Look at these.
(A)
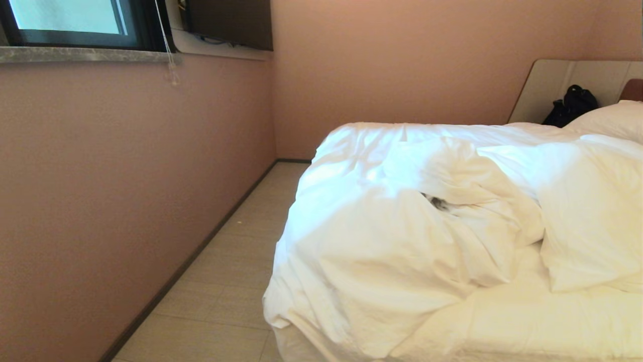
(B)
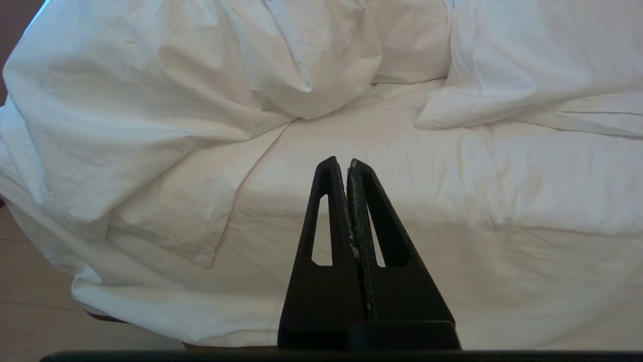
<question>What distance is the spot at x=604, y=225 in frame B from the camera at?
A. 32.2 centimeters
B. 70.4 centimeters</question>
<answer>A</answer>
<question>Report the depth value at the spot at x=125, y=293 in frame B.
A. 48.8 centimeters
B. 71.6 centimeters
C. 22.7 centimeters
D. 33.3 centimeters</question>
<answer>A</answer>
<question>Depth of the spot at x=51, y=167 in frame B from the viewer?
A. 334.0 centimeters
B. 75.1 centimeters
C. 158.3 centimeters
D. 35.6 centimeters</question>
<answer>D</answer>
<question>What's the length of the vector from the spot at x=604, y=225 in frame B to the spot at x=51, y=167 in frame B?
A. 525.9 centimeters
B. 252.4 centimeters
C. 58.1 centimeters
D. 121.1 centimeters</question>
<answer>C</answer>
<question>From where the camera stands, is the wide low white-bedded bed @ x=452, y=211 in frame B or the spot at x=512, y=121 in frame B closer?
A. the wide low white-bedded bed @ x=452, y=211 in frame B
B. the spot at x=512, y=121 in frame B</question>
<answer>A</answer>
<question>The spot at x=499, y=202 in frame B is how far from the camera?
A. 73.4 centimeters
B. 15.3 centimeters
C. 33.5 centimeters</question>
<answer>C</answer>
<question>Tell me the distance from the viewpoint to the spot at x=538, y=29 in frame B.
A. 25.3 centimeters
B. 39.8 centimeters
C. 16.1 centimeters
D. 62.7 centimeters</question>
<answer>B</answer>
